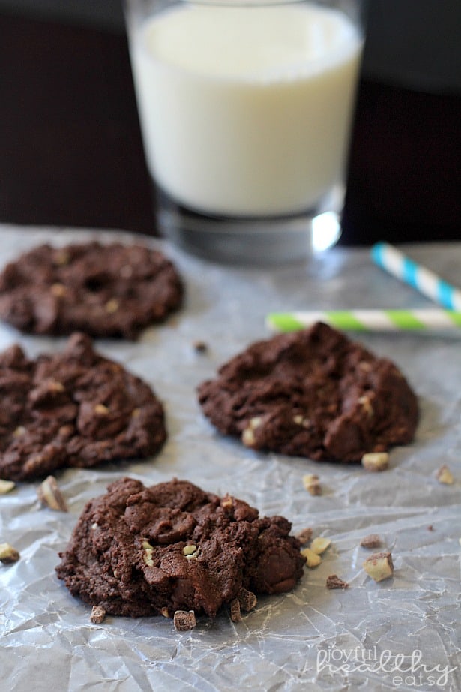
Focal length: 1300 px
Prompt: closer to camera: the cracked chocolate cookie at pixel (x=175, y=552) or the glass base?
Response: cracked chocolate cookie

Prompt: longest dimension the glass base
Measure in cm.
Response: 6.0

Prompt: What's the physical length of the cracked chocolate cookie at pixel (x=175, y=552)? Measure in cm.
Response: 5.9

